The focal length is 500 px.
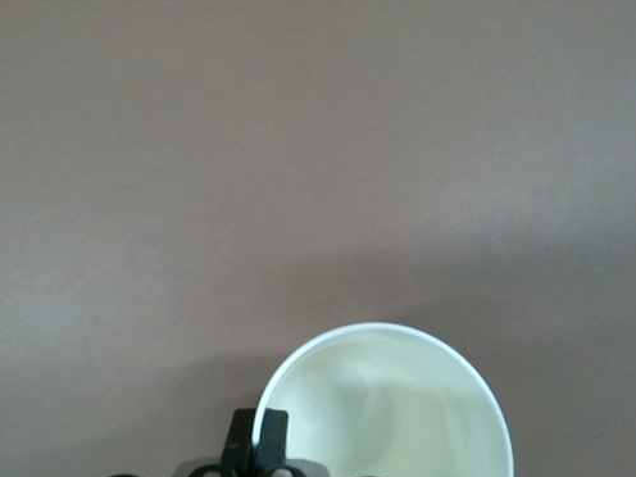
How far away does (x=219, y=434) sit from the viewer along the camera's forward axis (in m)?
0.22

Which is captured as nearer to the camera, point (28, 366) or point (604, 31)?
point (28, 366)

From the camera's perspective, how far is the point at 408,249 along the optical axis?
0.782 ft

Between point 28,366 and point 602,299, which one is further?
point 602,299

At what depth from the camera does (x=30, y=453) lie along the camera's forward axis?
0.21 m

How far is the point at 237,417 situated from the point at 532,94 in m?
0.21

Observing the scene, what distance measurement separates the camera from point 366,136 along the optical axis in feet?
0.80

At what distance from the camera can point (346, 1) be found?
9.79 inches

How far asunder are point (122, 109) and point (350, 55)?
11.2 centimetres

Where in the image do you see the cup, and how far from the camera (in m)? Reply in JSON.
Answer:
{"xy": [395, 426], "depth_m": 0.196}

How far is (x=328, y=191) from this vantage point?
23.8cm

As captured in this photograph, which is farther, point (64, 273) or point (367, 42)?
point (367, 42)

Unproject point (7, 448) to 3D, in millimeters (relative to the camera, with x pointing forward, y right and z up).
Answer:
(211, -141, -95)

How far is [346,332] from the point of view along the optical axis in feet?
0.53

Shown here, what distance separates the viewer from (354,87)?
244 mm

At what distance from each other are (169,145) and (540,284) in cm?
18.8

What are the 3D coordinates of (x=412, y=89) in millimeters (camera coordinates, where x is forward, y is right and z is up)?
(247, 45, 72)

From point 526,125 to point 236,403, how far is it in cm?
19.3
